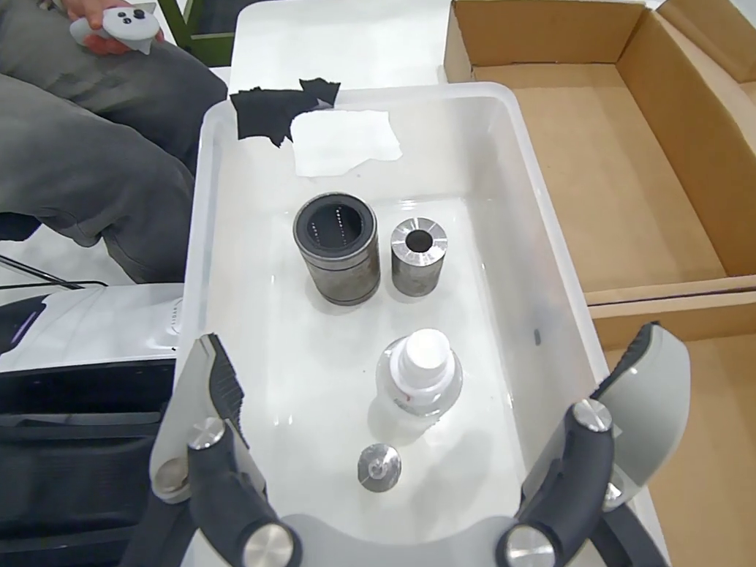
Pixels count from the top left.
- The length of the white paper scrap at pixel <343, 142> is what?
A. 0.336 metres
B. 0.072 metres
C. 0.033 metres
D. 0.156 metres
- B. 0.072 metres
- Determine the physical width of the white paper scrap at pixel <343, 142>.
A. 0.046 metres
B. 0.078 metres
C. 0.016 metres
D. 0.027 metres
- A. 0.046 metres
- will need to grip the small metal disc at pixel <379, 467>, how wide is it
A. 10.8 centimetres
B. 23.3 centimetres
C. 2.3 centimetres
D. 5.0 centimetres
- C. 2.3 centimetres
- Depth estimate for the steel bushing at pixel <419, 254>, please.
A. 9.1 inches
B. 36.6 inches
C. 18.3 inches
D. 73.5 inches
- A. 9.1 inches
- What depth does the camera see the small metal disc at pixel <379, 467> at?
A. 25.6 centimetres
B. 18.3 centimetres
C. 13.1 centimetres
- B. 18.3 centimetres
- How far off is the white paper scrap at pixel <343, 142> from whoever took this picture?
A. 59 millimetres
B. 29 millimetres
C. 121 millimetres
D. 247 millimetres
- D. 247 millimetres
